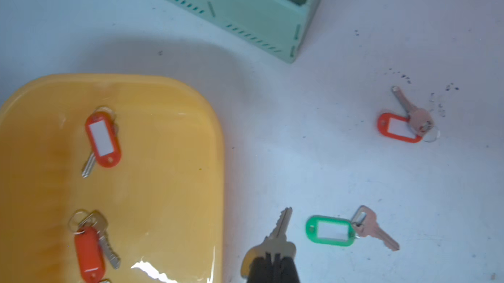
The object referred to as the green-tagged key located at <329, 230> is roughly 4.9 cm long.
